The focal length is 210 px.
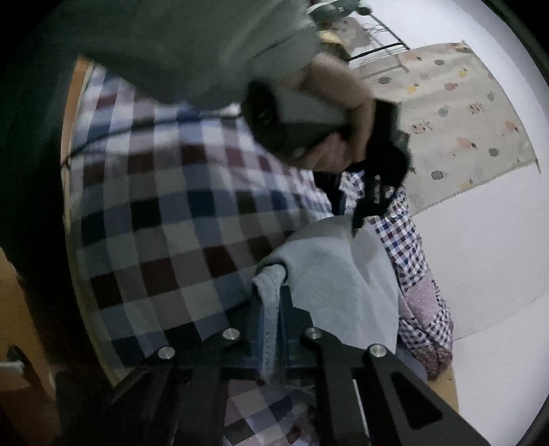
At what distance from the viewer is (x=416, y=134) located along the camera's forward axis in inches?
42.32

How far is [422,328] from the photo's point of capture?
82.4cm

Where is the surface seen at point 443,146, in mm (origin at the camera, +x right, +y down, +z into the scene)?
(1177, -635, 989)

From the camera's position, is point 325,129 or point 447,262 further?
point 447,262

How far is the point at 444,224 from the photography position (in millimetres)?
1066

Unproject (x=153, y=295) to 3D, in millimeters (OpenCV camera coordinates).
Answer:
(-81, 38, 127)

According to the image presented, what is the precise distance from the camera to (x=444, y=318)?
841 millimetres

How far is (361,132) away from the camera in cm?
12.7

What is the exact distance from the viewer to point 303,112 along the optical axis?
4.15 inches

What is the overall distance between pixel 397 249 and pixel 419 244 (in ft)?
0.651

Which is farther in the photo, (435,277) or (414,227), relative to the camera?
(435,277)

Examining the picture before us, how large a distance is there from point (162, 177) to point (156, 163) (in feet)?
0.050

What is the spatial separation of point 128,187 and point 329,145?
15.0 cm

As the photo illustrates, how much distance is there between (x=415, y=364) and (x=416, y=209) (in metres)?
0.969

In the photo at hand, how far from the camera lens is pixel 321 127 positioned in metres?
0.114

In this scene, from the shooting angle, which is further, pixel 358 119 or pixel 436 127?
pixel 436 127

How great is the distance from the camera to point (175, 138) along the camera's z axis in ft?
0.531
